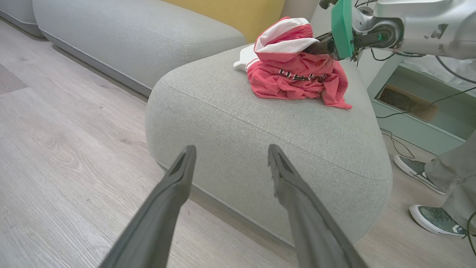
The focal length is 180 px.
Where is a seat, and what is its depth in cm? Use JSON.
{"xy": [260, 141], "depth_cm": 33.8}
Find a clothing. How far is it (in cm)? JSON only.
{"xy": [293, 67], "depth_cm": 36.1}
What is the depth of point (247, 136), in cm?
34.4
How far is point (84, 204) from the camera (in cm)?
47.4
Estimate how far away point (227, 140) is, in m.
0.358
